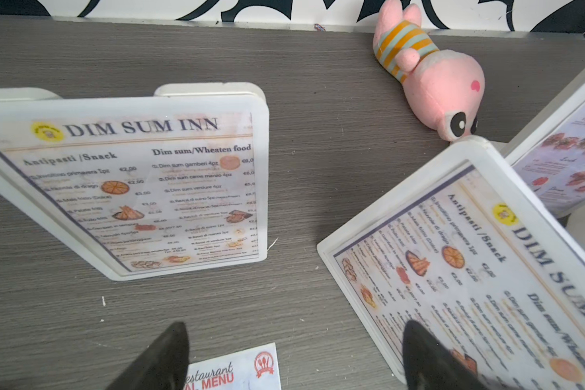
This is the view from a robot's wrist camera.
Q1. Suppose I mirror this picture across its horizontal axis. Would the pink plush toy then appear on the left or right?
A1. right

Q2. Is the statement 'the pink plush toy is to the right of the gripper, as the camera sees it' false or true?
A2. true

